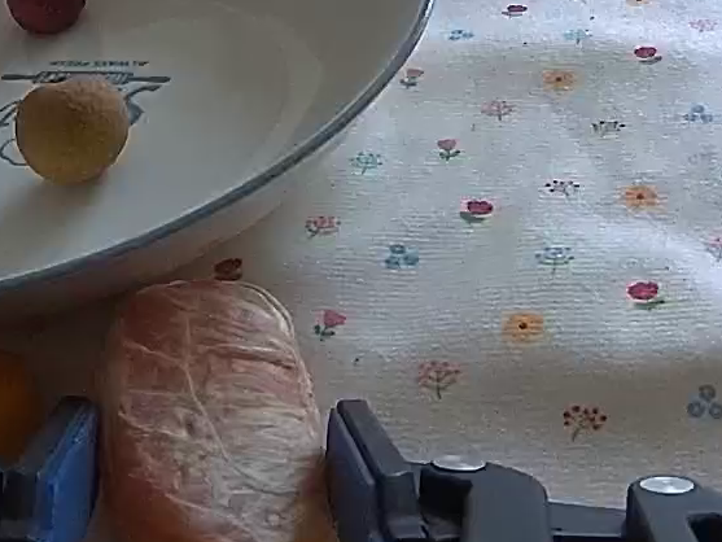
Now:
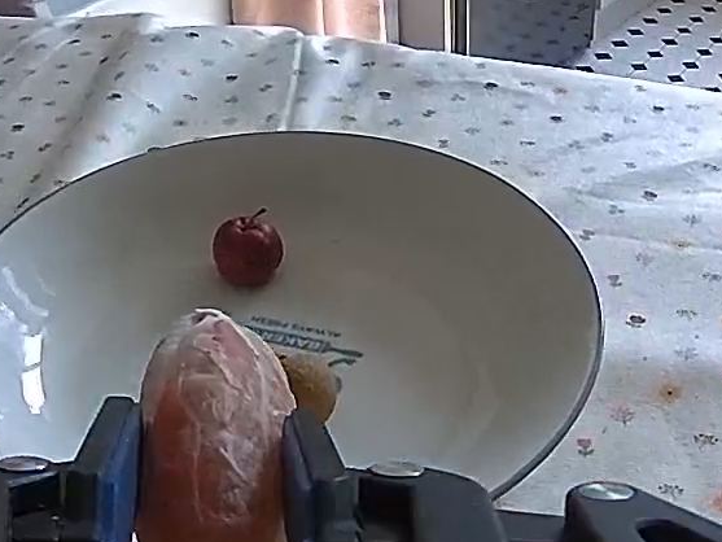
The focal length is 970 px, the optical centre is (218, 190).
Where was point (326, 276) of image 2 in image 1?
[140, 11]
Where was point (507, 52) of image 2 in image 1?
out of view
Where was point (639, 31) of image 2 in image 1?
out of view
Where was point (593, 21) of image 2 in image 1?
out of view
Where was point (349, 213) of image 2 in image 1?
out of view
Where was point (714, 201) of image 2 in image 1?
out of view
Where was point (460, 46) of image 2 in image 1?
out of view
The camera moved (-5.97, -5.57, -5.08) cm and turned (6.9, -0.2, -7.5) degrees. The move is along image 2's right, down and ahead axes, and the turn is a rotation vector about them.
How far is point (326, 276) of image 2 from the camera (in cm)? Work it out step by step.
Match in image 1: (140, 11)
Lens distortion: small
With the camera's turn undone = (140, 11) rotated by (-6.9, 0.2, 7.5) degrees = (161, 121)
Parallax in x = 161 - 326 = -165 px
Pixels from centre = 161 - 218 = -57 px
Depth = (focal length × move right - pixels from centre × move ahead) / parallax = (970 × (-5.97) - (-57) × (-5.08)) / (-165) = (-5790.9 - 289.56) / (-165) = -6080.46 / (-165) = 36.9 cm
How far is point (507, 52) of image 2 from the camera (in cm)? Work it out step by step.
Match in image 1: out of view, so can't triangulate
Estimated depth ≈ 193.6 cm
